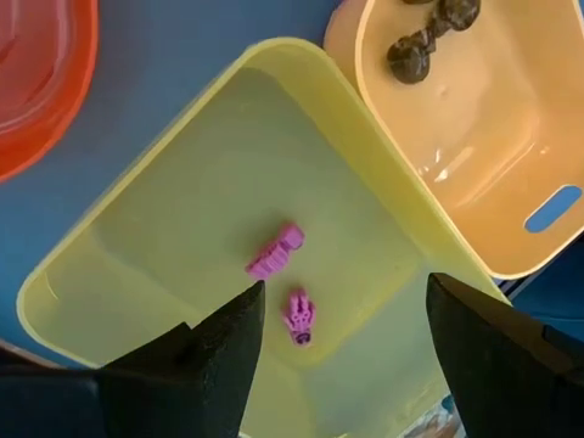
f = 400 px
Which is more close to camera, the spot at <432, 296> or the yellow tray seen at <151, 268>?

spot at <432, 296>

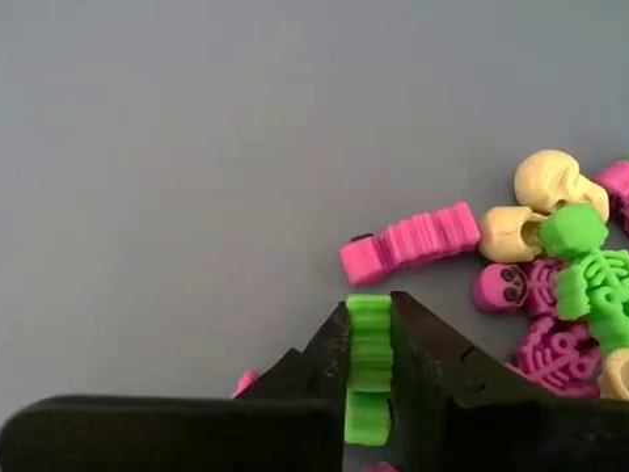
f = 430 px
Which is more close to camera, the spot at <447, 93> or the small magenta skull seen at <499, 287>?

small magenta skull seen at <499, 287>

